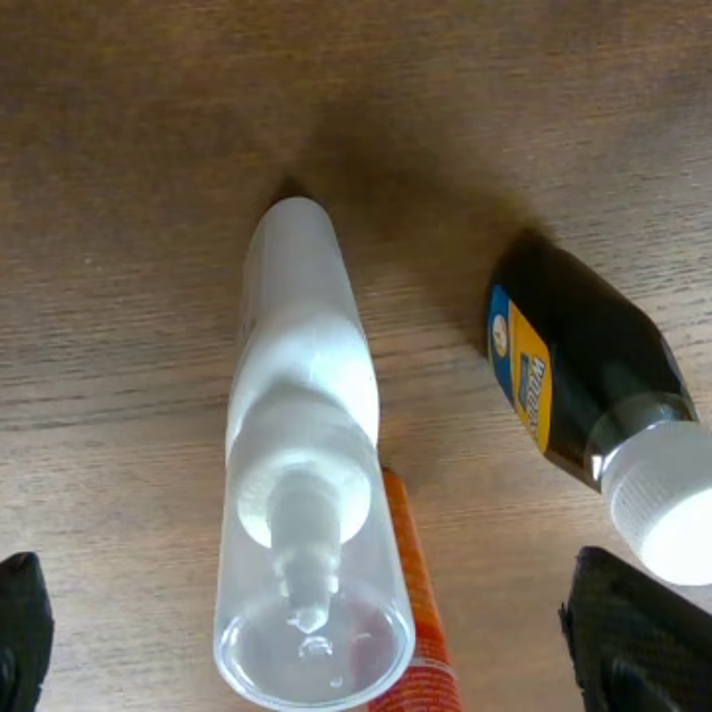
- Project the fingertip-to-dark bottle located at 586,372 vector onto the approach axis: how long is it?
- That'd be 7.0 cm.
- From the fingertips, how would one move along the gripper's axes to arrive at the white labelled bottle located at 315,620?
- Should be 0.1 cm to the right, 0.2 cm down and 0.4 cm back.
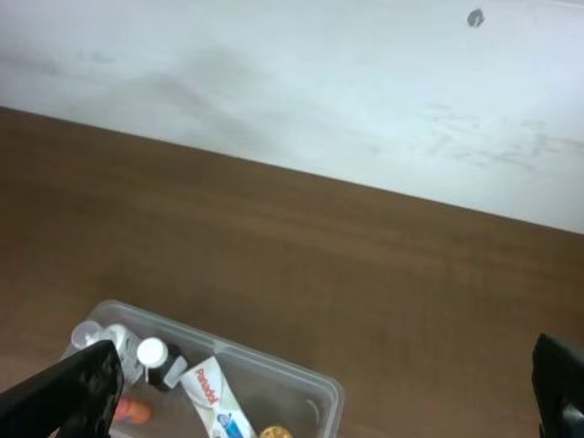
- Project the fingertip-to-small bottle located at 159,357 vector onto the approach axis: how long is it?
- That'd be 26.5 cm.
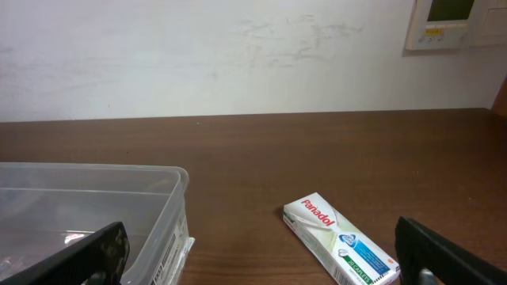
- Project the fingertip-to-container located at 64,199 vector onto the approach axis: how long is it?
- That'd be 16.4 cm.
